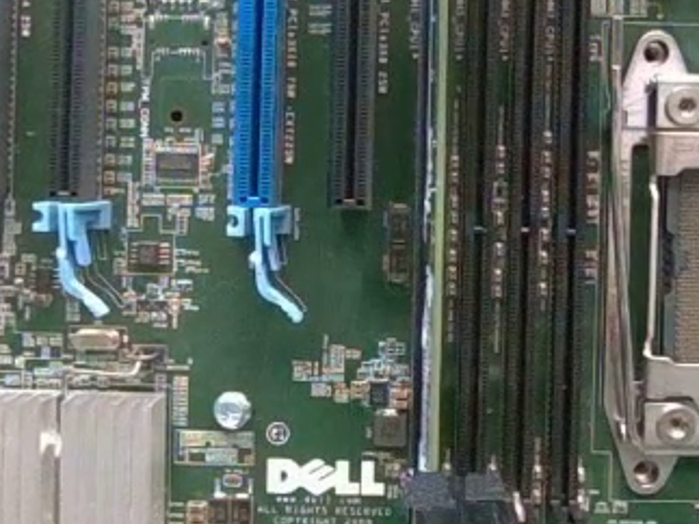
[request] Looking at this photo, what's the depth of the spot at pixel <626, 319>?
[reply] around 7.4 inches
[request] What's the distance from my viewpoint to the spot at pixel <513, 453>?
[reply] around 7.6 inches
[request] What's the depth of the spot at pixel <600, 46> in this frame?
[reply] around 7.3 inches
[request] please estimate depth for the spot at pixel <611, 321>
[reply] around 7.5 inches
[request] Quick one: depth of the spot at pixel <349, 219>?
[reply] around 7.7 inches
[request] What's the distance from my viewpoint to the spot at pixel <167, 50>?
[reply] around 7.7 inches
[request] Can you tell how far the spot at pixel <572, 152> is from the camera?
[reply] around 7.4 inches
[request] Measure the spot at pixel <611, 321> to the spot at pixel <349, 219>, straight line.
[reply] around 2.5 inches
